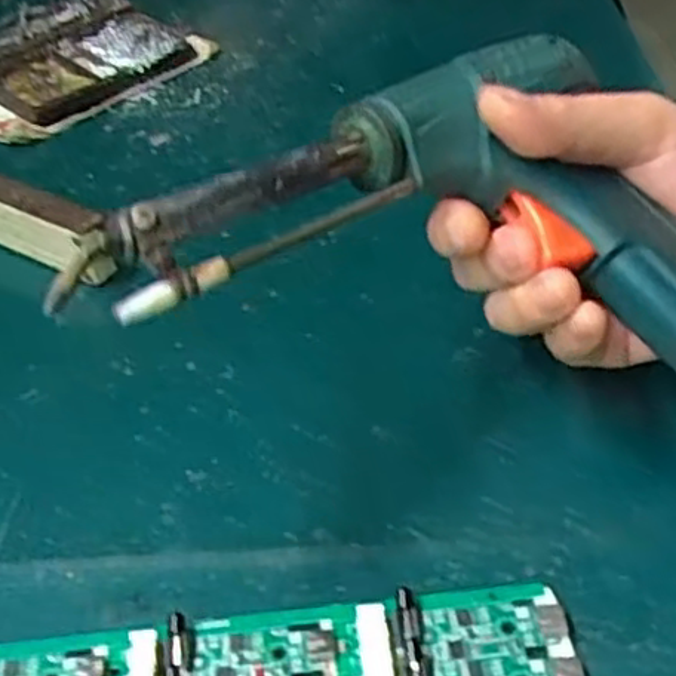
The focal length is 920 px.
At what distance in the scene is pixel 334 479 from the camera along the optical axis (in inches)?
12.00

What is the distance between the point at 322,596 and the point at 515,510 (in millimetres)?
67

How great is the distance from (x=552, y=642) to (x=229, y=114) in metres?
0.351

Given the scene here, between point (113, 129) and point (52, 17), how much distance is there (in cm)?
11.3

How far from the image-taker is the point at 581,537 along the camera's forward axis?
0.279 meters

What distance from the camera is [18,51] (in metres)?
0.539

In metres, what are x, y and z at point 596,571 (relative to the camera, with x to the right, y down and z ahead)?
(0.075, 0.068, 0.270)

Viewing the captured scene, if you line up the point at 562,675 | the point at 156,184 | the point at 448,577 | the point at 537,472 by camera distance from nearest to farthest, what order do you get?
the point at 562,675 → the point at 448,577 → the point at 537,472 → the point at 156,184

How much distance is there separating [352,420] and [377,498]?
0.036m

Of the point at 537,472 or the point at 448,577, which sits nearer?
the point at 448,577

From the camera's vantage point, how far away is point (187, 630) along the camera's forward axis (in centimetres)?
25.9

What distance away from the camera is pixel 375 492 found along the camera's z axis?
11.79 inches

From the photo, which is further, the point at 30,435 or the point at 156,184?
the point at 156,184

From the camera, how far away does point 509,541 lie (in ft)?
0.919

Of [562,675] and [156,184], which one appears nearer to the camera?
[562,675]

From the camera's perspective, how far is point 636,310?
0.933ft

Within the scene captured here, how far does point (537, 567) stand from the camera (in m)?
0.273

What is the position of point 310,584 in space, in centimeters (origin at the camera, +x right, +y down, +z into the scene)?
(-0.8, 7.3, 27.2)

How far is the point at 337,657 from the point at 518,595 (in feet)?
0.179

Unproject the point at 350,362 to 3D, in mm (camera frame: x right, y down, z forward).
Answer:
(5, 9, 347)

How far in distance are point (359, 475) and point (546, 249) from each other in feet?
0.315

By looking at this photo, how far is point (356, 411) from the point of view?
327 millimetres

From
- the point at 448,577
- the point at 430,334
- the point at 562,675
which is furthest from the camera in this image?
the point at 430,334
